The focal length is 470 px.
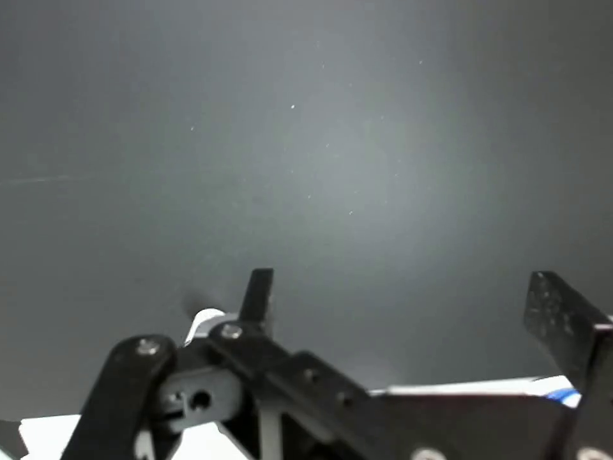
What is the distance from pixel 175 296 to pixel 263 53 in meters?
0.37

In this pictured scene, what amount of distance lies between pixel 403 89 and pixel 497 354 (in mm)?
447

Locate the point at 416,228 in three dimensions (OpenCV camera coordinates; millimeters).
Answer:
(143, -2, 606)

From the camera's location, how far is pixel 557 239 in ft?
1.98

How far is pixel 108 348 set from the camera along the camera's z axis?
29.84 inches

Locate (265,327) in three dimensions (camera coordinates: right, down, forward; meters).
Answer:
(-0.011, 0.027, 0.131)

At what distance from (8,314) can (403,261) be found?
60.2 centimetres

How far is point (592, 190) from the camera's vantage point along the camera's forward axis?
0.56 m

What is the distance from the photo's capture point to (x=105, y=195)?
605 millimetres

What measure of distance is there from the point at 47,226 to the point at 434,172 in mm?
511

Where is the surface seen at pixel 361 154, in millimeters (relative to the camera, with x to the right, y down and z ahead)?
(65, -90, 555)

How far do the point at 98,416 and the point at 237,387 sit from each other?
0.108 ft

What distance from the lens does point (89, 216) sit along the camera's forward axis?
623 mm

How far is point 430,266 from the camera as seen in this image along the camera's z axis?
63.7cm

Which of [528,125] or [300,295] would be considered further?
[300,295]

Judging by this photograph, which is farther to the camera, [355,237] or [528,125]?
[355,237]

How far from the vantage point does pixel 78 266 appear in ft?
2.20

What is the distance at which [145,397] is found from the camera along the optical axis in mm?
92

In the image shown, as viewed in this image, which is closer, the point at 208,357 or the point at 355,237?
the point at 208,357

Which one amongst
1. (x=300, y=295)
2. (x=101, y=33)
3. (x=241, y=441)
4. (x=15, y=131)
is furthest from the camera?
(x=300, y=295)

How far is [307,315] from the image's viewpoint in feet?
2.28

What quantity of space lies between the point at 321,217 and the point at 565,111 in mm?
305

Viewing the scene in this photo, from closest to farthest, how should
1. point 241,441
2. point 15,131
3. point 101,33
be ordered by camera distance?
point 241,441 < point 101,33 < point 15,131
